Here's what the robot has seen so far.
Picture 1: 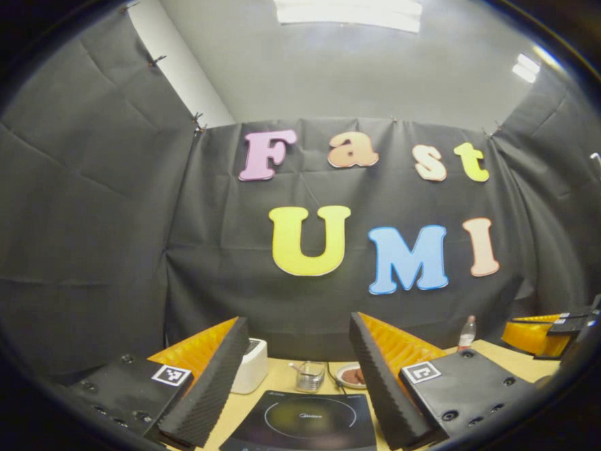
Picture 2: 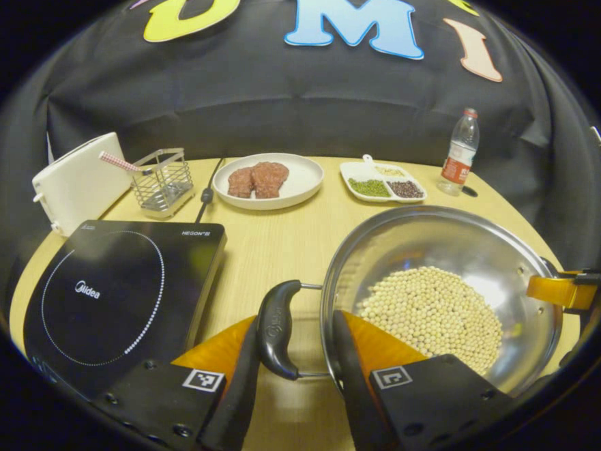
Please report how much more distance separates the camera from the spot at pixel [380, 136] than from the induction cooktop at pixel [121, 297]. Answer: 35.7 cm
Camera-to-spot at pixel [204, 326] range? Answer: 19.5 cm
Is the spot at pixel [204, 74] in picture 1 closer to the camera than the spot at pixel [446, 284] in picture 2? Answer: no
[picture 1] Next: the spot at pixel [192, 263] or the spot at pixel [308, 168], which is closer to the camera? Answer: the spot at pixel [192, 263]
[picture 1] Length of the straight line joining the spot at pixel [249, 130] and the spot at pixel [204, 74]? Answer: 164.7 cm
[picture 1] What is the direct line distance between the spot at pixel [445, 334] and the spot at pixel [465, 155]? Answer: 112.2 cm
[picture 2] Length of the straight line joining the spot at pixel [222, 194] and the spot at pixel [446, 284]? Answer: 37.3 cm
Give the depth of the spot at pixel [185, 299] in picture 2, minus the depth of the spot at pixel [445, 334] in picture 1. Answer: -54.8 cm
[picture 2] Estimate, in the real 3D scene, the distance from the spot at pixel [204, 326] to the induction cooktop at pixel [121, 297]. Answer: 9.6 cm
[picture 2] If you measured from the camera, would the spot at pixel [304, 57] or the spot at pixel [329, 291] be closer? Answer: the spot at pixel [329, 291]
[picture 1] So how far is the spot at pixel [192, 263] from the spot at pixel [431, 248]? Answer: 111.7 cm
